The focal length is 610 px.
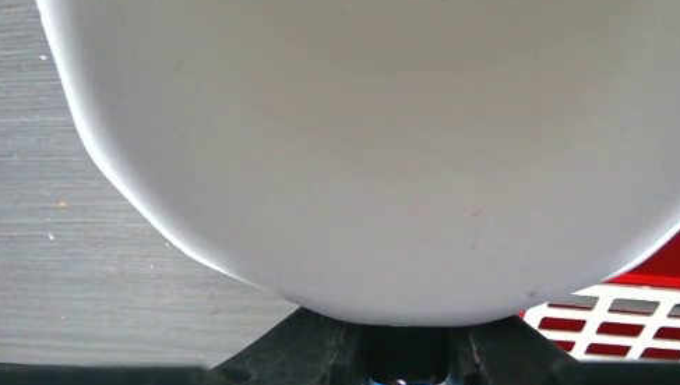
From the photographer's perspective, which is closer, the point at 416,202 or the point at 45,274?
the point at 416,202

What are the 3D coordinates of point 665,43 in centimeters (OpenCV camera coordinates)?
(4.9, -2.2, 8.5)

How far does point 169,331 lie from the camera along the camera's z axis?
0.36m

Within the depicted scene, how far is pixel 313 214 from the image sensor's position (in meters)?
0.10

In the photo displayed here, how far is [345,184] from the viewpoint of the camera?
0.346 feet

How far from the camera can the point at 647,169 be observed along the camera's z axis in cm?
8.3

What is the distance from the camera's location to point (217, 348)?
1.195 ft

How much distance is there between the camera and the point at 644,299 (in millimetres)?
196

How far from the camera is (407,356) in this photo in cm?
10.2

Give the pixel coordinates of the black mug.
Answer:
[418,57]

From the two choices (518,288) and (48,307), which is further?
(48,307)

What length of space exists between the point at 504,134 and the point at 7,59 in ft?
0.69

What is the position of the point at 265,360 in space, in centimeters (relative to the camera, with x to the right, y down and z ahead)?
(-0.9, 2.2, 8.2)

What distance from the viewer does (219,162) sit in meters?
0.10

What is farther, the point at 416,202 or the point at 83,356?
the point at 83,356

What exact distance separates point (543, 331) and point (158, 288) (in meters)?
0.20

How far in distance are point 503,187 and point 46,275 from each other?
31.0cm
